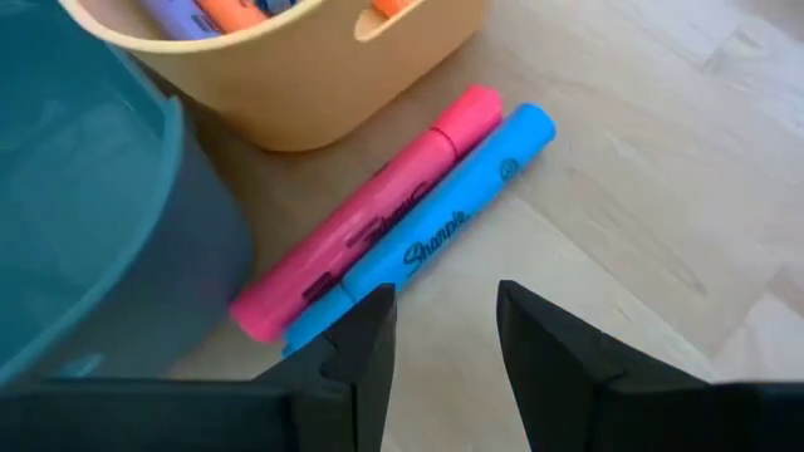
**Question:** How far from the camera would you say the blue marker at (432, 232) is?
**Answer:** The camera depth at the blue marker at (432, 232) is 139mm.

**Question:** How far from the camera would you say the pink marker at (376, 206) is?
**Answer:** The camera depth at the pink marker at (376, 206) is 145mm.

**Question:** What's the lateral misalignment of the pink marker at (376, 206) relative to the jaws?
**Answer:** The left/right gap between the gripper fingers and the pink marker at (376, 206) measures 20mm to the left.

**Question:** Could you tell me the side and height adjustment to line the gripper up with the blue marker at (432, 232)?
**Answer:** The gripper is lined up with the blue marker at (432, 232) once it moves 1mm to the left and 6mm up.

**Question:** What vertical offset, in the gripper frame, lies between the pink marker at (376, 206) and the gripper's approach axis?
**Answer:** In the wrist view, the vertical jog that puts the tool tip in line with the pink marker at (376, 206) is 12mm up.

